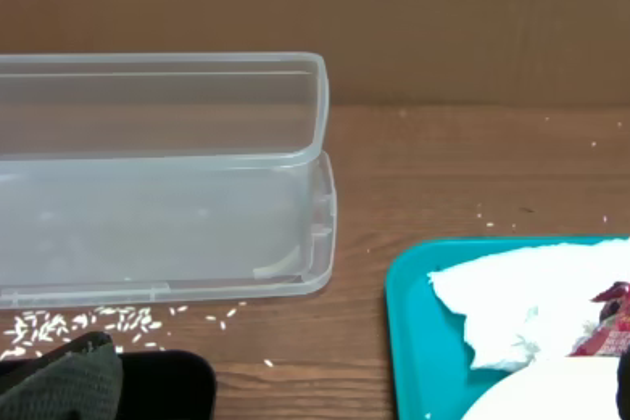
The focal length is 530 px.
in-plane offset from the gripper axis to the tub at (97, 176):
left 14.9cm, down 5.1cm
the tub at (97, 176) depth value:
28.2cm
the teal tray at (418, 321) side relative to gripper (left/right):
right
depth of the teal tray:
32.1cm
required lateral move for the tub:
left
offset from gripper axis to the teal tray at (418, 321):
right 2.8cm, down 14.8cm
